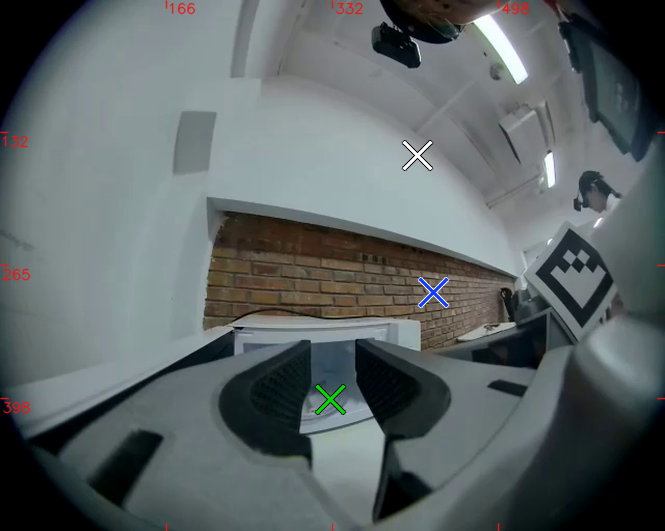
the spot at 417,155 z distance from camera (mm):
1170
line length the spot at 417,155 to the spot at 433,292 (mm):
1211
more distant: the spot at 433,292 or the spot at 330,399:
spot at 433,292
